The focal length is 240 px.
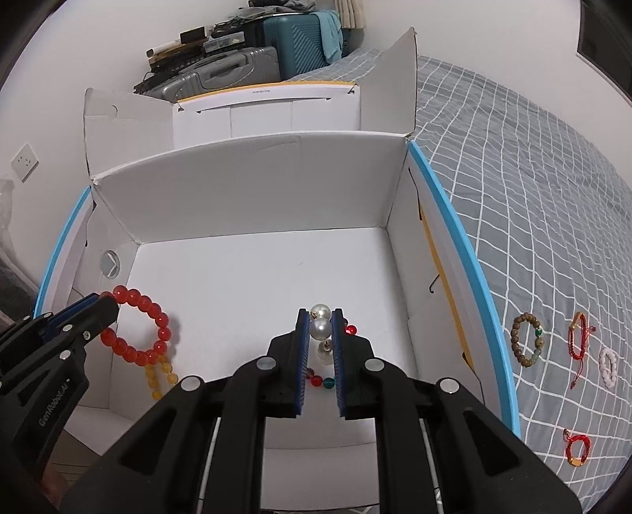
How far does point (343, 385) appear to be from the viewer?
0.073 m

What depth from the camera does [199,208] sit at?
0.230 meters

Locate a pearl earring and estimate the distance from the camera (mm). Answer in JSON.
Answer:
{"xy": [320, 326], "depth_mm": 114}

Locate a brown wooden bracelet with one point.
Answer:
(527, 344)

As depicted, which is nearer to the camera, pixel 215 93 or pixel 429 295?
pixel 429 295

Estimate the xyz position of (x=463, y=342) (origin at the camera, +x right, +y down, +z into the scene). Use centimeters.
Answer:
(8.3, 5.0, 12.0)

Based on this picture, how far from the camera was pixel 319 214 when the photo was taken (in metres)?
0.252

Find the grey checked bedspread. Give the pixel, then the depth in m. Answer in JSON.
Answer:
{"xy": [514, 178], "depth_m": 0.367}

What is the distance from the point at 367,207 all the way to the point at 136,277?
0.951 ft

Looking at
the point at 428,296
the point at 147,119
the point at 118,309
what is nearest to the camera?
the point at 118,309

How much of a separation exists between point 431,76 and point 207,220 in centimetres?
89.1

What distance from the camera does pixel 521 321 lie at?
199 mm

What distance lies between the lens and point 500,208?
0.298 metres

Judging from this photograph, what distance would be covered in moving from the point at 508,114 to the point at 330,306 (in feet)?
2.888

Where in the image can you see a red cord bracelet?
(579, 340)

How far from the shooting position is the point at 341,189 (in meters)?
0.226

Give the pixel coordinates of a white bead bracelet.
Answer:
[608,368]

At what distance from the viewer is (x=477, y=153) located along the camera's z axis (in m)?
0.409

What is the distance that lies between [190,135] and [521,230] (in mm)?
573

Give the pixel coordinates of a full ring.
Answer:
[138, 328]

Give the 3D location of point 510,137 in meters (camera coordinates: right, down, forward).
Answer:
(0.537, -0.343, 0.475)

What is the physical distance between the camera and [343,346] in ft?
0.303

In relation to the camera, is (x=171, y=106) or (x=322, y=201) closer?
(x=322, y=201)
